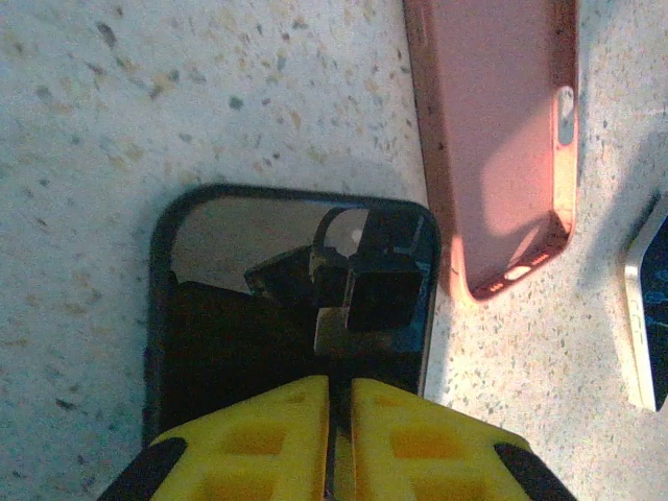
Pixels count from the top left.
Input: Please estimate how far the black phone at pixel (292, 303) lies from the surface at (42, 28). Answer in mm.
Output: 67 mm
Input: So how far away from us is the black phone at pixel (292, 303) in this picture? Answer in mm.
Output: 91 mm
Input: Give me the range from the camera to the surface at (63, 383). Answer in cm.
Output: 7.5 cm
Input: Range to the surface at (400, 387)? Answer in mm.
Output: 111 mm
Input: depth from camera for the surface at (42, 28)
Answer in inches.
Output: 2.6 in
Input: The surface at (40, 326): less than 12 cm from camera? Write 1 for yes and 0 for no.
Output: 1
